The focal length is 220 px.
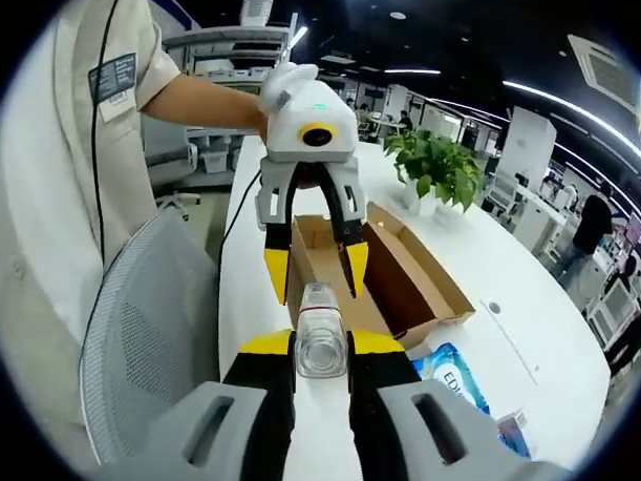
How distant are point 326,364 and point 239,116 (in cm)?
30.2

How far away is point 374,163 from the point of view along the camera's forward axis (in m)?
1.23

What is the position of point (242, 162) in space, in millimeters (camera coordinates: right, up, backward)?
(-366, 366, -949)

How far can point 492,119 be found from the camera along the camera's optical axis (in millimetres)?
3819

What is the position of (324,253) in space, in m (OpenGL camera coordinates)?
(0.009, -0.030, -0.498)

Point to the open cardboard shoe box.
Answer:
(405,270)

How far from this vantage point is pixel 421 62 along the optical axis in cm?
347.6

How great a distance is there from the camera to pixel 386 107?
216.92 inches

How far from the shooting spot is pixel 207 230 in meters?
1.78

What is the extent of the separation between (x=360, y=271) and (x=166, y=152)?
7.301 ft

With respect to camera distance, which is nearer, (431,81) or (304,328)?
(304,328)

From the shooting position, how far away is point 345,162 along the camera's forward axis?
0.20 metres

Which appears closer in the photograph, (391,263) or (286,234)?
(286,234)

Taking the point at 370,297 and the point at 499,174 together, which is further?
the point at 499,174

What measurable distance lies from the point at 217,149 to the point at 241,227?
228.7 centimetres

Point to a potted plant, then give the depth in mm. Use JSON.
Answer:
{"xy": [436, 160], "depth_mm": 586}

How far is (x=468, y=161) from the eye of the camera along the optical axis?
57.4 cm

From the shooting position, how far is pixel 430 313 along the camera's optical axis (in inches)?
11.36

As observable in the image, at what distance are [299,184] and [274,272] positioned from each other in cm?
9.6

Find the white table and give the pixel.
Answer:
(530, 301)
